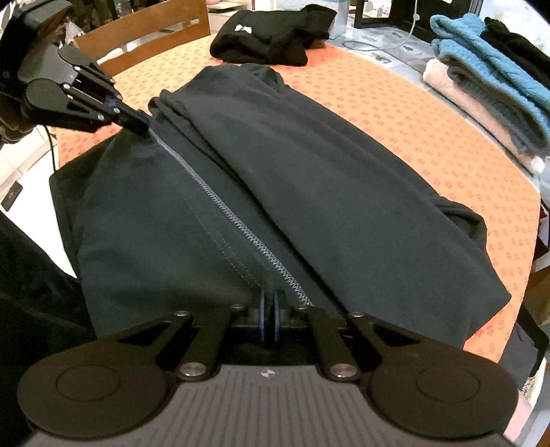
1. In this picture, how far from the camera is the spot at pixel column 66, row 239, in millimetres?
218 millimetres
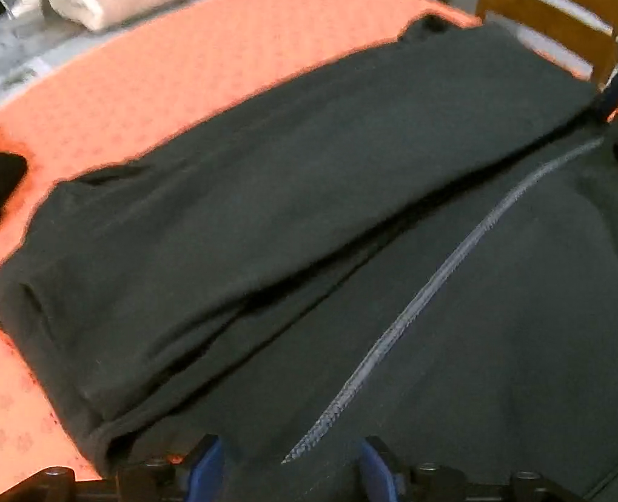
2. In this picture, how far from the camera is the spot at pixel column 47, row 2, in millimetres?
580 millimetres
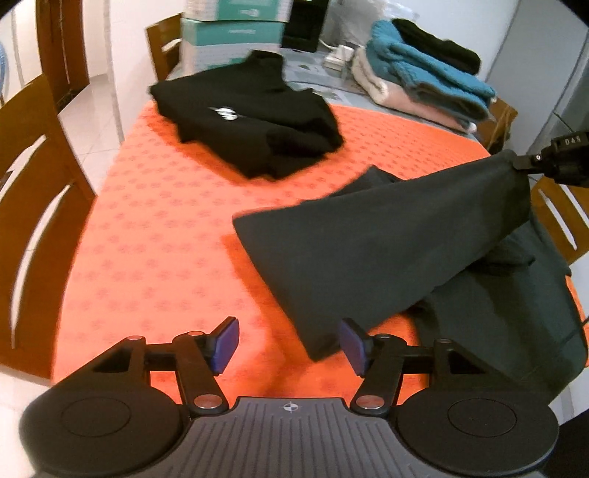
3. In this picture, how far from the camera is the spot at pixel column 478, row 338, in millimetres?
230 millimetres
